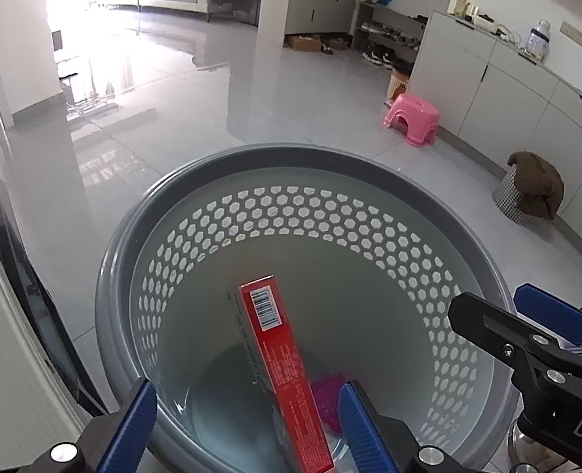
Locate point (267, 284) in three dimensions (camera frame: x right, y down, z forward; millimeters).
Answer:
(-20, 42, 306)

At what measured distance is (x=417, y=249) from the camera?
288mm

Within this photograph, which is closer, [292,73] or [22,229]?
[22,229]

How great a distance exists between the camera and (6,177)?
127.0 cm

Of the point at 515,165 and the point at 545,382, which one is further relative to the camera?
the point at 515,165

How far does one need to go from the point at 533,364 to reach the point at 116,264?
18.6 cm

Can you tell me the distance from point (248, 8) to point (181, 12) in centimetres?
126.6

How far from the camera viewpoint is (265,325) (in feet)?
0.975

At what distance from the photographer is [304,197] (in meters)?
0.301

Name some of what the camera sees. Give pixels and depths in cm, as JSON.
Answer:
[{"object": "long red box", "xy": [286, 371], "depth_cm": 29.6}, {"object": "grey bin", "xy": [306, 153], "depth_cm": 27.7}]

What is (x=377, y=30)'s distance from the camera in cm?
324.1

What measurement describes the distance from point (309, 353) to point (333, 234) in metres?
0.129

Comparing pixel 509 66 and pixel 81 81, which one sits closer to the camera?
pixel 509 66

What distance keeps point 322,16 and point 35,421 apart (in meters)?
3.967

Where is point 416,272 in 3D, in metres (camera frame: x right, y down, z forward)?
(0.110, 0.028, 0.295)

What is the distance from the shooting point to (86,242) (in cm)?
107.9

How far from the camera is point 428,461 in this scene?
6.5 centimetres

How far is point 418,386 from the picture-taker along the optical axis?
0.262 meters
